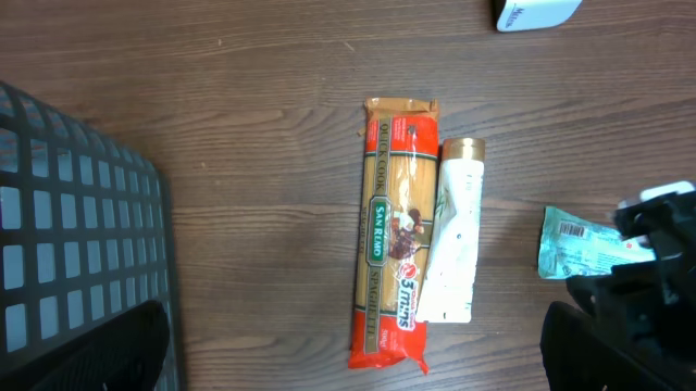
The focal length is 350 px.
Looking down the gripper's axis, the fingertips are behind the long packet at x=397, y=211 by 11.1 inches.
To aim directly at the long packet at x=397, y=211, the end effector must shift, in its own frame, down.
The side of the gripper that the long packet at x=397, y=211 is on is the right.
